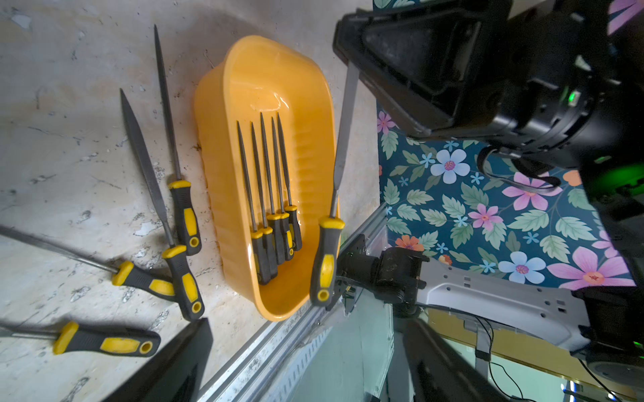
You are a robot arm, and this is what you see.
Question: Along the tool's up/down axis, how far is the yellow storage box at (264,80) from the gripper's pointing line (metres)?
Answer: up by 0.09m

Question: What lateral correction lines the TCP up with the yellow storage box at (264,80) (metres)?
Answer: left by 0.06m

Question: What forward advance puts the fingertips level with the yellow storage box at (264,80) (metres)?
Answer: roughly 0.23m

